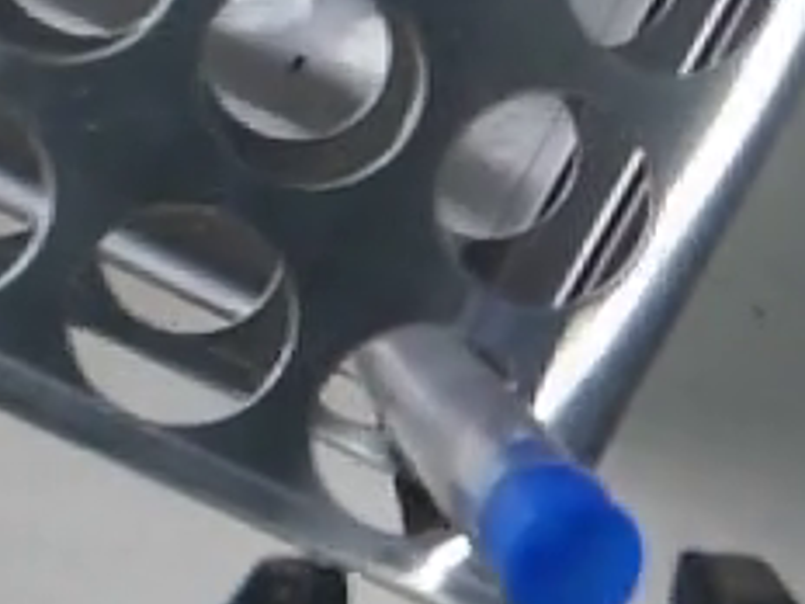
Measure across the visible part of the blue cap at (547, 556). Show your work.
Real size: about 1.1 cm
Edge pixels: (507, 594), (610, 500)
Apparent size = sqrt((610 - 507)^2 + (594 - 500)^2) = 139 px
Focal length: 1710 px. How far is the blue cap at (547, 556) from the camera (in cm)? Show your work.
Depth = focal length * real size / apparent size = 1710 * 1.1 / 139 = 13.5 cm
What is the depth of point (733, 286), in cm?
26.1
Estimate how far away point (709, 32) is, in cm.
16.8
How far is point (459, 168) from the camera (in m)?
0.173
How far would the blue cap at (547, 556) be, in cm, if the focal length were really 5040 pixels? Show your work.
Depth = focal length * real size / apparent size = 5040 * 1.1 / 139 = 39.9 cm
